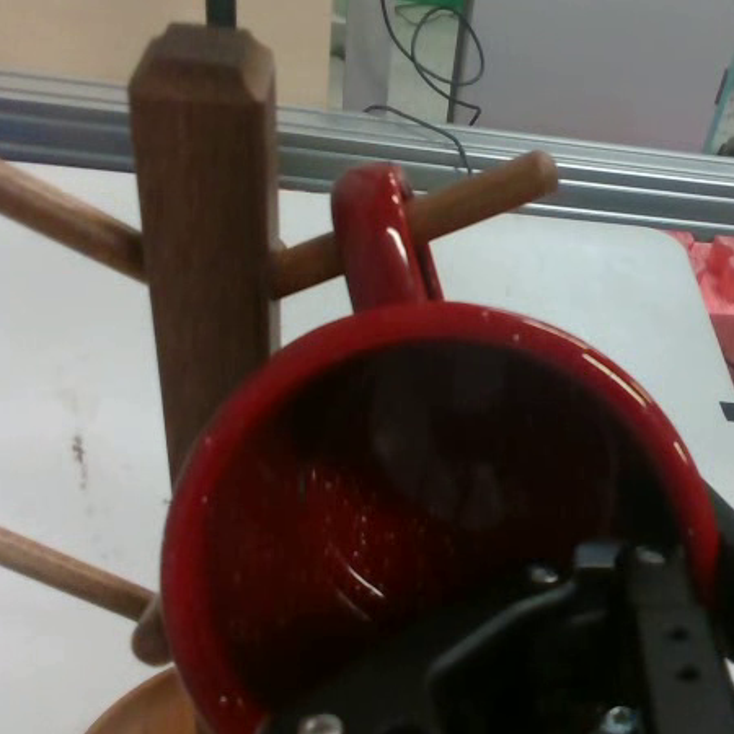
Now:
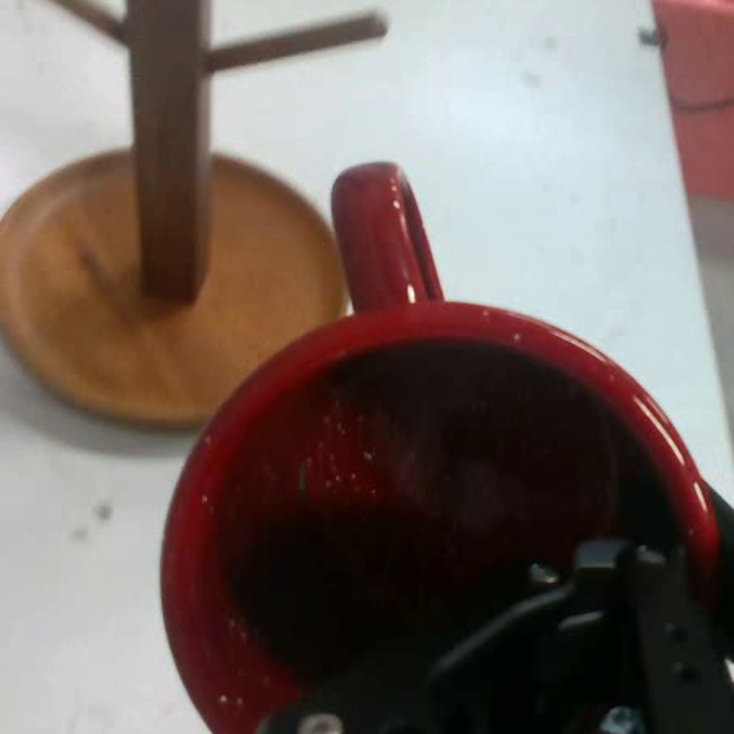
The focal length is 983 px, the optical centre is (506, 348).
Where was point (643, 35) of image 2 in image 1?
[728, 408]
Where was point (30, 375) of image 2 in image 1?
out of view
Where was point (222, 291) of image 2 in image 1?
out of view
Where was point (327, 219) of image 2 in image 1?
hidden
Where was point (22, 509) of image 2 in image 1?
out of view
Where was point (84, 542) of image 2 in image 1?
out of view
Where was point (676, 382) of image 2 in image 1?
out of view
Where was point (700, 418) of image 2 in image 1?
out of view
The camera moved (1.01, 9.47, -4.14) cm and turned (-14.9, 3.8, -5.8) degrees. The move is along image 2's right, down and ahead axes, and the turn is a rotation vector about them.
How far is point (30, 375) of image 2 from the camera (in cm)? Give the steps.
Match in image 1: out of view, so can't triangulate
Estimated depth ≈ 39.7 cm
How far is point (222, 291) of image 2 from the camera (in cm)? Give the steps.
Match in image 1: out of view, so can't triangulate
Estimated depth ≈ 43.6 cm
